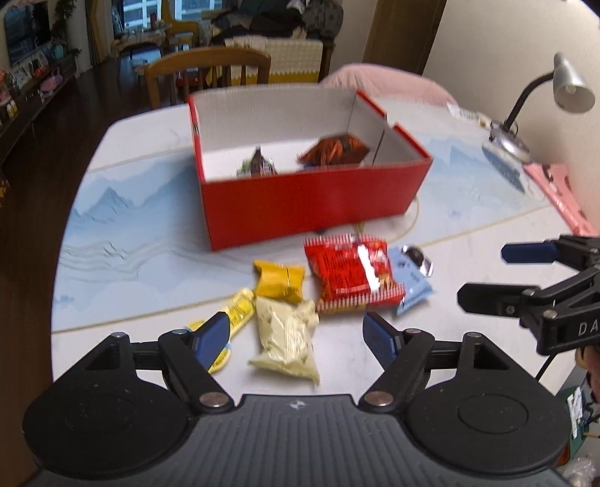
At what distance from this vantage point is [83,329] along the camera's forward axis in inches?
9.32

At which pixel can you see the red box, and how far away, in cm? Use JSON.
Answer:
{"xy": [307, 204], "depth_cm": 30.5}

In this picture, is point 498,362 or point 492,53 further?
point 492,53

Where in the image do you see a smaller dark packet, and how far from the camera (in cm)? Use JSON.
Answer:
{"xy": [257, 165], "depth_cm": 33.3}

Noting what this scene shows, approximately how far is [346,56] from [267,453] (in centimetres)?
251.1

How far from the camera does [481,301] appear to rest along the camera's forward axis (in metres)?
0.139

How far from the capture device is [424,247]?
37.0cm

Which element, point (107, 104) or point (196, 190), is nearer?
point (196, 190)

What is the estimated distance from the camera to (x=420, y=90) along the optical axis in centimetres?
79.7

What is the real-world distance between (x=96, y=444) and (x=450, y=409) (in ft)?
0.257

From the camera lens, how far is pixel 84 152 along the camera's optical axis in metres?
1.559

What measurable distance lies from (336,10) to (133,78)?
242.5 cm

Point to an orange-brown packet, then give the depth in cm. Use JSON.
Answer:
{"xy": [334, 150], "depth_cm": 37.1}

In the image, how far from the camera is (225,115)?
39.0 centimetres

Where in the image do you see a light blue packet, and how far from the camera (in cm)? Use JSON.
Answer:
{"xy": [412, 285], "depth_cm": 29.9}

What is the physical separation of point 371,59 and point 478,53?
55.84 inches

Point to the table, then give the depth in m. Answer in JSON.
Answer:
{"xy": [150, 209], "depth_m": 0.347}

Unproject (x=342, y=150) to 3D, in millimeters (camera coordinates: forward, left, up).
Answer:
(378, -64, 140)

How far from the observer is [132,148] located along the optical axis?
1.403 feet

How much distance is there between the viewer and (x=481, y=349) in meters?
0.078

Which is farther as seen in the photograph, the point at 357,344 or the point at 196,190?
the point at 196,190

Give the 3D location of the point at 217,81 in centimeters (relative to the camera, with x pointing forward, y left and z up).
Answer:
(176.2, 59.3, 125.5)
